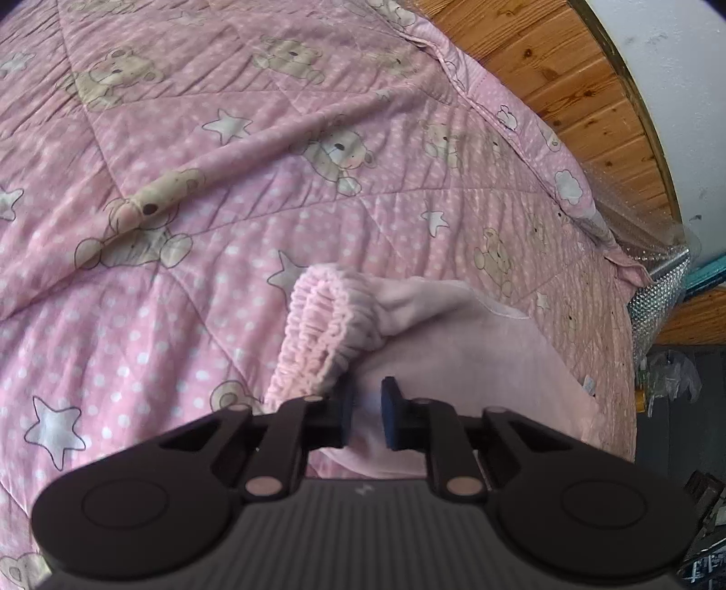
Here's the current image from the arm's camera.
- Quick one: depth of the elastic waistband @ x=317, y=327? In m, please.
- 0.139 m
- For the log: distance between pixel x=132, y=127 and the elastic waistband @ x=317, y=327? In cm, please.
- 14.5 cm
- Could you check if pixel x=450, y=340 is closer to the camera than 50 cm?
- Yes
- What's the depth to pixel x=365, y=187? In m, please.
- 0.214 m
